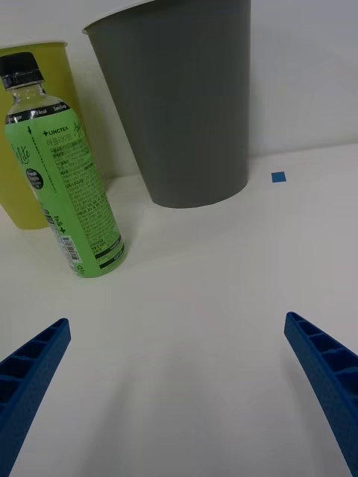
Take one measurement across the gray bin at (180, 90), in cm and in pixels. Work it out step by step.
Physical span ~ 16.7 cm
Edges: (115, 103), (247, 103)
Span in pixels = 247 - 115 = 132 px
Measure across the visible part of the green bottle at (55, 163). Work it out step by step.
Physical span ~ 5.9 cm
Edges: (27, 177), (88, 148)
Span in pixels = sqrt((88 - 27)**2 + (177 - 148)**2) = 68 px
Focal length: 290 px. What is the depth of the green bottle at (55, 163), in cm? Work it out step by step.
Distance = focal length * physical span / span in pixels = 290 * 5.9 / 68 = 25.2 cm
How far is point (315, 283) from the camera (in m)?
0.242
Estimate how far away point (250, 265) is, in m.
0.278
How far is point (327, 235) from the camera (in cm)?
29.1
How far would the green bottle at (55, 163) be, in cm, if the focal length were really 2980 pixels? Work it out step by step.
Distance = focal length * physical span / span in pixels = 2980 * 5.9 / 68 = 258.6 cm
